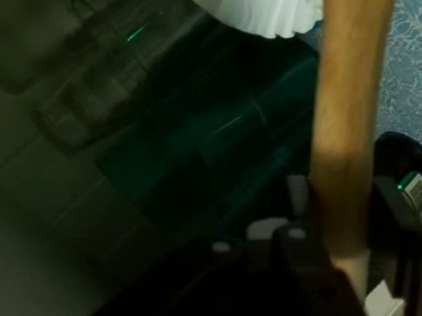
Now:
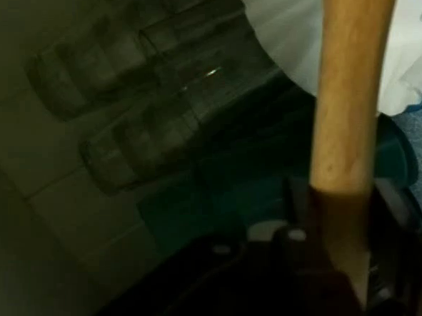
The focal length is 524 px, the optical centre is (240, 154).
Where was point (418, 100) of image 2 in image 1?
[321, 16]
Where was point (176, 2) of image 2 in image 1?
out of view
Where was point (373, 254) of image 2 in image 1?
on the gripper
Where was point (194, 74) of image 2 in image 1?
[127, 31]
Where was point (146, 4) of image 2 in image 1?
out of view
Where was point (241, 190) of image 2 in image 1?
[191, 123]
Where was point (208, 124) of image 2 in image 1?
[148, 73]
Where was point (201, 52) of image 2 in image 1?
[130, 9]
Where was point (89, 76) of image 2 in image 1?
[31, 48]
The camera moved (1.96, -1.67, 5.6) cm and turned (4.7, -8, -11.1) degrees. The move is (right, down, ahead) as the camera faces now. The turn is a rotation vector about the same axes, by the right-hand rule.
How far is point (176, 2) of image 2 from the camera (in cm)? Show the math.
In image 1: out of view, so can't triangulate
Estimated depth ~ 37.5 cm
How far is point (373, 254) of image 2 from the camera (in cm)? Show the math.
In image 1: it moves with the camera, so can't triangulate
Estimated depth ~ 15.1 cm
